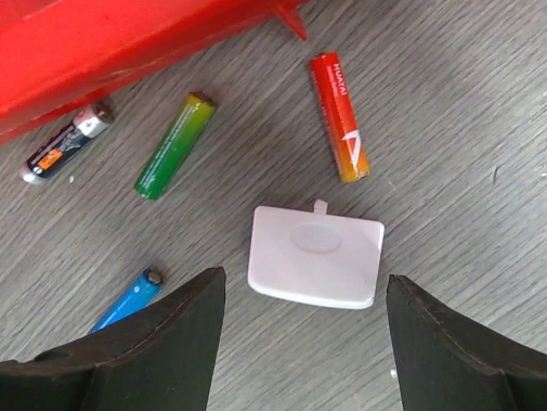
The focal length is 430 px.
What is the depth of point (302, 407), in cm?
18.0
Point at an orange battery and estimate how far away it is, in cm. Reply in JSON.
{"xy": [328, 76], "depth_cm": 13.9}
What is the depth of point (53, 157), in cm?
16.2
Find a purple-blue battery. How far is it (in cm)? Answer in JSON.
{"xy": [143, 290], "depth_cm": 16.7}
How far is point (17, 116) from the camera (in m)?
0.090
